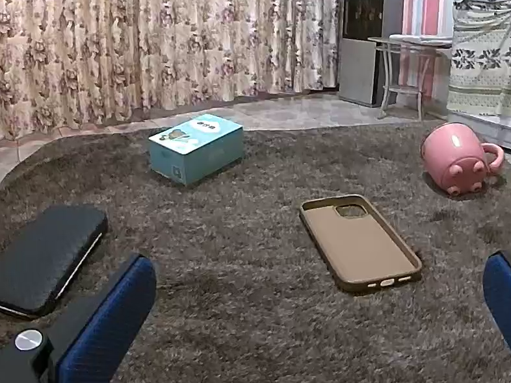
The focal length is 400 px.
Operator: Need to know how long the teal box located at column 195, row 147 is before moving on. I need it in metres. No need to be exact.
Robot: I'd guess 0.13 m.
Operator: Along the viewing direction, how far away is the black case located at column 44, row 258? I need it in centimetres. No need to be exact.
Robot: 28 cm from the camera.
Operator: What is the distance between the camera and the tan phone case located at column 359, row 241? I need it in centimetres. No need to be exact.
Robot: The tan phone case located at column 359, row 241 sits about 37 cm away.
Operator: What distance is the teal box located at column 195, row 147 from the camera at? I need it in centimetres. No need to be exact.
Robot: Roughly 46 cm from the viewpoint.
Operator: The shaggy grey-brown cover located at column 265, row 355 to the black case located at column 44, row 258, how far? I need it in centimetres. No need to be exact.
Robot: Around 21 cm.
